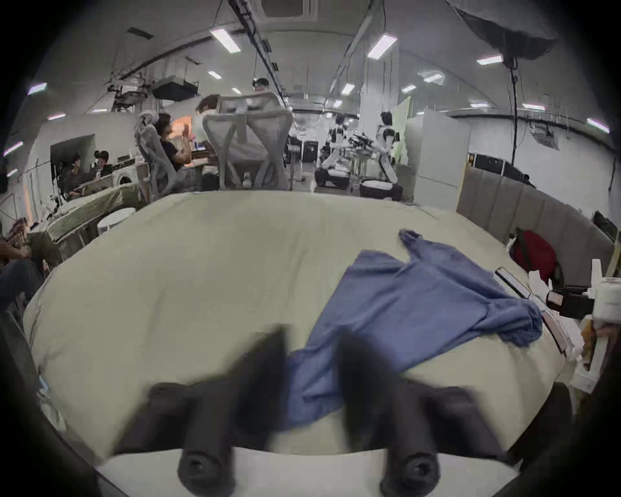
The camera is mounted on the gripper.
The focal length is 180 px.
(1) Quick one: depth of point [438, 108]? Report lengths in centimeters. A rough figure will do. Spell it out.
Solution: four hundred sixty-two centimetres
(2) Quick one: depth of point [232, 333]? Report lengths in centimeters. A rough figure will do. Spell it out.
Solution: twenty-three centimetres
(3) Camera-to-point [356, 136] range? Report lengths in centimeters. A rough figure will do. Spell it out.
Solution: two hundred forty-three centimetres
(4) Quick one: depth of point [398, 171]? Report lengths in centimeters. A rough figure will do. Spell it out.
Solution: three hundred twenty-three centimetres
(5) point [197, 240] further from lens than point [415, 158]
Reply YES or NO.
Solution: NO
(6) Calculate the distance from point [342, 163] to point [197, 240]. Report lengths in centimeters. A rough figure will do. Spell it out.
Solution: three hundred ninety centimetres
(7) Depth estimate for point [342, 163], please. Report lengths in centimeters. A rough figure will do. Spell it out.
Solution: three hundred seventy-three centimetres
